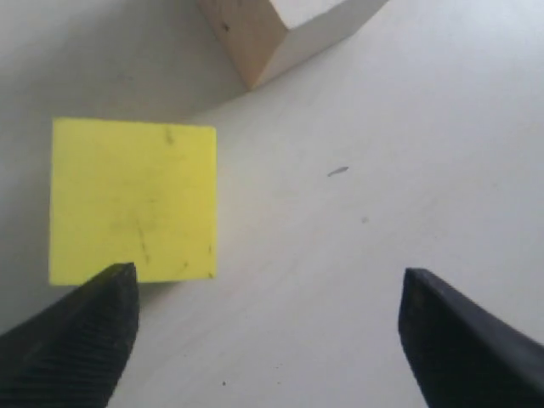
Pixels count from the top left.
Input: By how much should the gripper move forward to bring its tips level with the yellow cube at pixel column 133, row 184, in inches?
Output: roughly 2.0 inches
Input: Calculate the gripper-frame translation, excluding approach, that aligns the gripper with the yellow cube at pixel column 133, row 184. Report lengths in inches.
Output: left by 2.2 inches / up by 0.6 inches
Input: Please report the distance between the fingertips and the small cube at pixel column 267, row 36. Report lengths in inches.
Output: roughly 4.2 inches
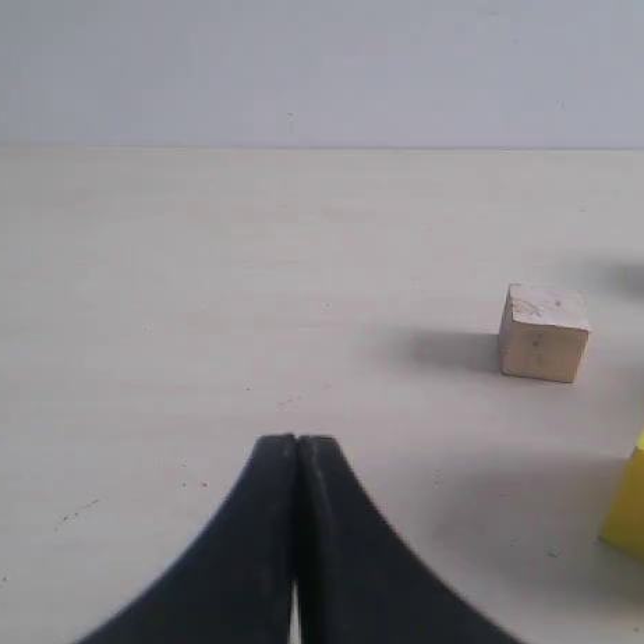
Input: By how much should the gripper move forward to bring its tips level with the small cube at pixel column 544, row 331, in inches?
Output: roughly 9.7 inches
